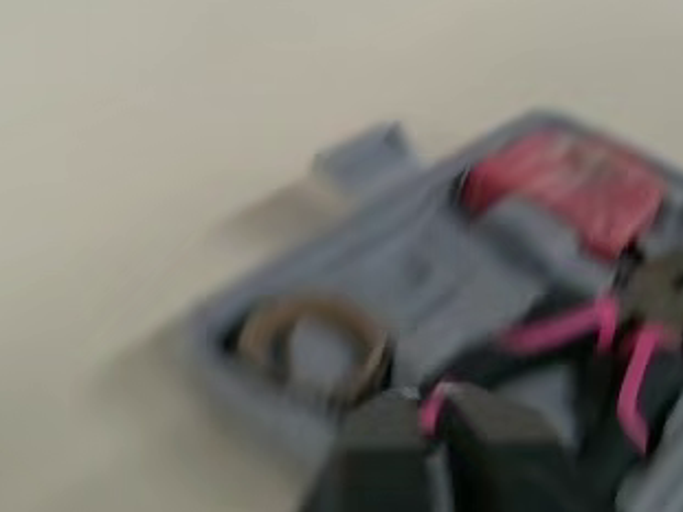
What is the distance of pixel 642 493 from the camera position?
7.63 inches

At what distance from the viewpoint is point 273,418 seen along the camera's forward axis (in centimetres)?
20.4

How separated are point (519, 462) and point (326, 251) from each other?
0.178 meters

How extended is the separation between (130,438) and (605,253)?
161 millimetres

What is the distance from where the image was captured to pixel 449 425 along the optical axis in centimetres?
8.8

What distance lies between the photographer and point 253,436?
0.206m

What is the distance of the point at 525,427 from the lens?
0.084 meters

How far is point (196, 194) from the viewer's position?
0.285 metres

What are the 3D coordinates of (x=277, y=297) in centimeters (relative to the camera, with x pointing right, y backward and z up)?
(-1.7, -23.3, -1.2)

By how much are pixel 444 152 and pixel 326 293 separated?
0.114m

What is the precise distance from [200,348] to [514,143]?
6.04 inches

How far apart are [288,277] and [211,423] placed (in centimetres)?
5.1

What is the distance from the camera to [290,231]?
10.86 inches

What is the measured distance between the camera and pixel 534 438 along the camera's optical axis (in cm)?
8.1

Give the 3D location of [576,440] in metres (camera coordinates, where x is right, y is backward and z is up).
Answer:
(0.059, -0.210, -0.046)

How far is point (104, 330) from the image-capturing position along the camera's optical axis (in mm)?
228

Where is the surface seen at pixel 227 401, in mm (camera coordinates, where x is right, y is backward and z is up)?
(-28, -210, -36)
